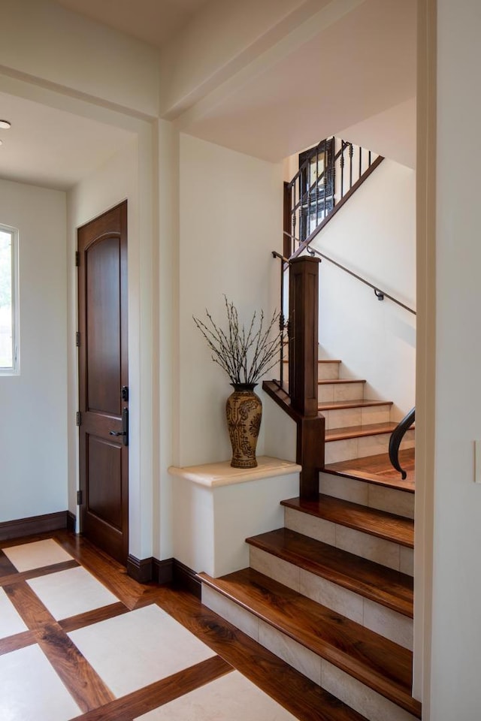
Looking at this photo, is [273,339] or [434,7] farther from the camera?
[273,339]

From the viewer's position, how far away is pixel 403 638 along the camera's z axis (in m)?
1.98

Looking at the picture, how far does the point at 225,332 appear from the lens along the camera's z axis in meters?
3.09

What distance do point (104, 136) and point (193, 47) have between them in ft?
2.41

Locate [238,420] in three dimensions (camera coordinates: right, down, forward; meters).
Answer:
(-0.01, 0.35, 2.85)

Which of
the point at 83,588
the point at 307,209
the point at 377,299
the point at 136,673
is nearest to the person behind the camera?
the point at 136,673

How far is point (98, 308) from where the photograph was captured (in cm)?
347

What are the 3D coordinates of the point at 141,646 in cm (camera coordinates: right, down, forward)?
(-46, 134, 229)

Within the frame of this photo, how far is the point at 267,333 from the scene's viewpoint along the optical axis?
3.26 metres

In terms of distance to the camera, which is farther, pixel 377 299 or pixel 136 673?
pixel 377 299

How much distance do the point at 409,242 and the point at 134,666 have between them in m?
3.58

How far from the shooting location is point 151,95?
2883mm

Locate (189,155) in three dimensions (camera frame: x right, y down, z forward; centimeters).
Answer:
(-31, -123, 293)

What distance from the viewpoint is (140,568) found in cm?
294

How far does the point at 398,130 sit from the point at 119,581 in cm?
349

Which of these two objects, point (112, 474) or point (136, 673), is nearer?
point (136, 673)

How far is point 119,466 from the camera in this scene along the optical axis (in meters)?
3.22

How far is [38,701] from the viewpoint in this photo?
1.94m

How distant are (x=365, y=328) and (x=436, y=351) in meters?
2.99

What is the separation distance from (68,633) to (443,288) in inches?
91.7

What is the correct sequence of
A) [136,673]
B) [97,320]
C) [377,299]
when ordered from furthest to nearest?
[377,299] > [97,320] > [136,673]

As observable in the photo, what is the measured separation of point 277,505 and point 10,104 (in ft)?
8.72

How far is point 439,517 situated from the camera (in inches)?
57.5
